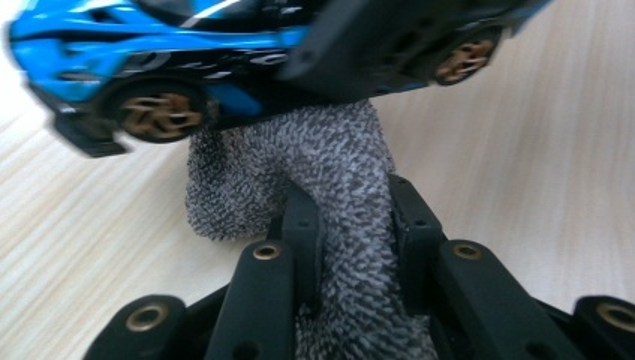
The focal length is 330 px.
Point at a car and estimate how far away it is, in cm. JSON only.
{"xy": [150, 69], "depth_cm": 6.8}
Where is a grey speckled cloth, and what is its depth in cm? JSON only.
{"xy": [318, 147], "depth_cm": 8.0}
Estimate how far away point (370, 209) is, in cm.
7.6
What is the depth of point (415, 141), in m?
0.17
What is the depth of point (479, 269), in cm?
6.2
